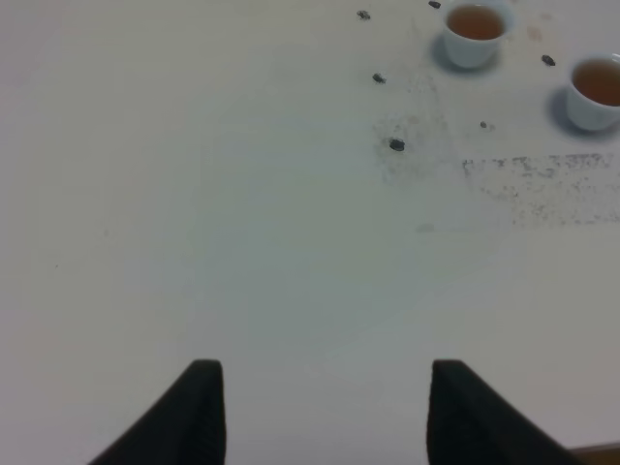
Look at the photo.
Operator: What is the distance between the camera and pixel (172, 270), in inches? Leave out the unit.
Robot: 14.5
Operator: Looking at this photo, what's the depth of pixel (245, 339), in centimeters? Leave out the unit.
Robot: 34.6
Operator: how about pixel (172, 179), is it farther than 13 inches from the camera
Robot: yes
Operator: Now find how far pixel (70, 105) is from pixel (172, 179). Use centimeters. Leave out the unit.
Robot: 10.6
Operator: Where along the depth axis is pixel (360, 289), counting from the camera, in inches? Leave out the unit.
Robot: 14.4
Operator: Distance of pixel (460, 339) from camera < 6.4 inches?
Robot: no
